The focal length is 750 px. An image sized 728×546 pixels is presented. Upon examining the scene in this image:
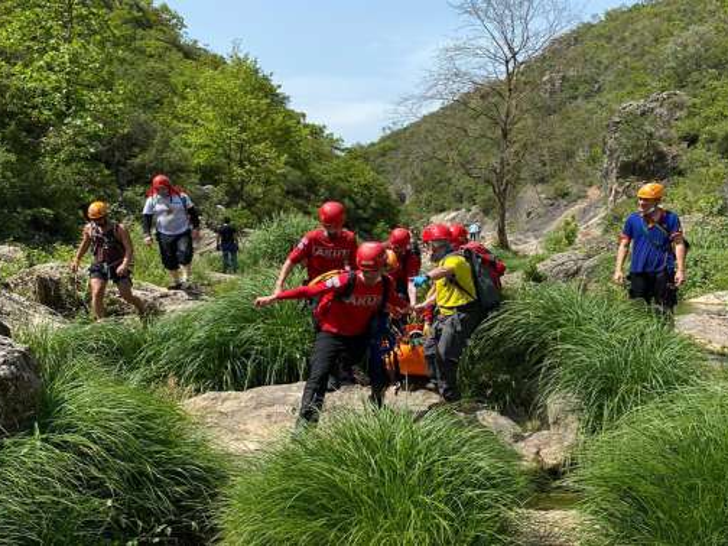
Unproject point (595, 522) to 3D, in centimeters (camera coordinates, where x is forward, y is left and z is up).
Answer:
(364, -115, -123)

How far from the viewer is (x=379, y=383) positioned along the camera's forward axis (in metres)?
5.54

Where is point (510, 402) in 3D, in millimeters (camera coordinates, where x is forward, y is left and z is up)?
(6442, -1277, -1126)

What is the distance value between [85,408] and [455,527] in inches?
88.3

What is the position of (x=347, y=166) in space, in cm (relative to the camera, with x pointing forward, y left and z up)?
(5810, 127, 825)

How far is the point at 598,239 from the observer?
25.6 metres

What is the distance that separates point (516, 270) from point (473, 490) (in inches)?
716

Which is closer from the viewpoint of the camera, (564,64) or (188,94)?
(564,64)

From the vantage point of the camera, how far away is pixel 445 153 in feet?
99.3

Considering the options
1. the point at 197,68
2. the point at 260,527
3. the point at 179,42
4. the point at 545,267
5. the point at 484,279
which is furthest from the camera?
the point at 179,42

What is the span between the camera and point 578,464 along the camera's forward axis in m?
4.60

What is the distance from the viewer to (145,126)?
27306mm

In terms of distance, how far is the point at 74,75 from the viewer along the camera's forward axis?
20.3m

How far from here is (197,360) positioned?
22.3 ft

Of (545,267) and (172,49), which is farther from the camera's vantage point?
(172,49)

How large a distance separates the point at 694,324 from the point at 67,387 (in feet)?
21.3

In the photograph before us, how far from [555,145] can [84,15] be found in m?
18.1

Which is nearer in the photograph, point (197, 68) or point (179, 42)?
point (197, 68)

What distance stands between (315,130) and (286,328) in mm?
53961

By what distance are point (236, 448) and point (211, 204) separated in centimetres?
2312

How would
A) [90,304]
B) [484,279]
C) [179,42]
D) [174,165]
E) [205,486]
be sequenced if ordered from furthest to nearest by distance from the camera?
[179,42]
[174,165]
[90,304]
[484,279]
[205,486]

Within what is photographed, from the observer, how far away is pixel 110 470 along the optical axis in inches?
166

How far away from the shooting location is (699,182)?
27.2m
